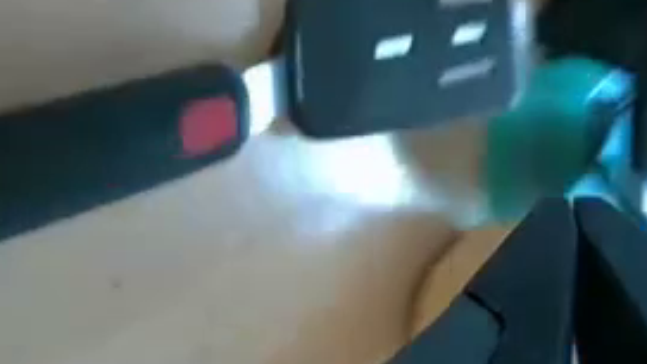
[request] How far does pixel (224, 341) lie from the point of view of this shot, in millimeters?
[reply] It's 277 mm away.
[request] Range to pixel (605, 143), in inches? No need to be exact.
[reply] 20 in from the camera.
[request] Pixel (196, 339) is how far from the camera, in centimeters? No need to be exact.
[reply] Somewhere near 26 cm.
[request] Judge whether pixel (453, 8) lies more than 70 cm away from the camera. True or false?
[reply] False.
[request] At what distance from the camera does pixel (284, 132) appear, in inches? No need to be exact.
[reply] Roughly 11 in.
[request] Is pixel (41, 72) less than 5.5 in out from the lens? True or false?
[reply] False.
